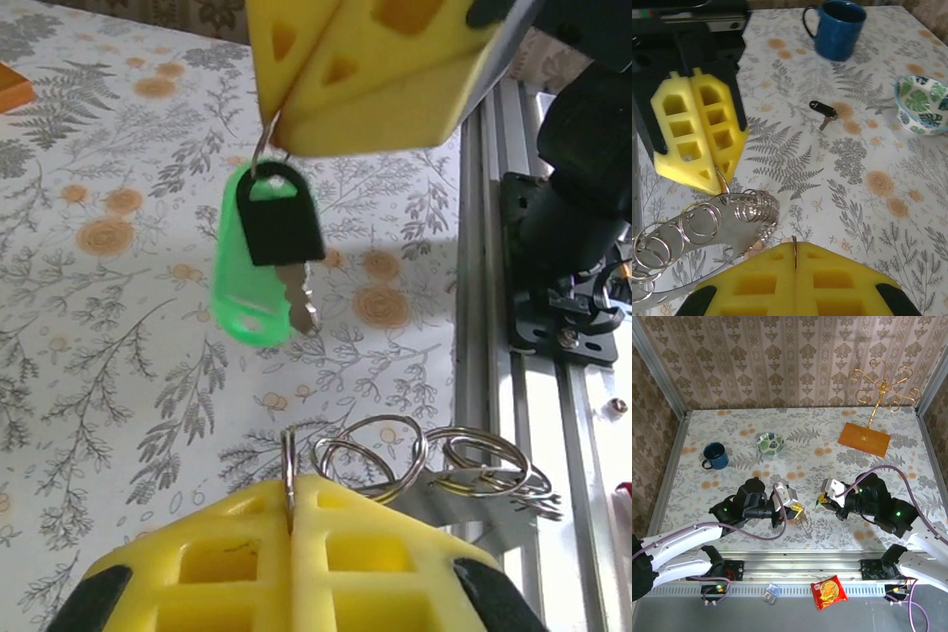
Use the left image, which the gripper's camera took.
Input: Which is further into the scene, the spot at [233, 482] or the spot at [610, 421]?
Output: The spot at [610, 421].
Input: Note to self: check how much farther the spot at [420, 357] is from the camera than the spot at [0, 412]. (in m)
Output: Approximately 0.069 m.
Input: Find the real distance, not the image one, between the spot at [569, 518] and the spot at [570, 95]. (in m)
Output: Approximately 0.244 m.
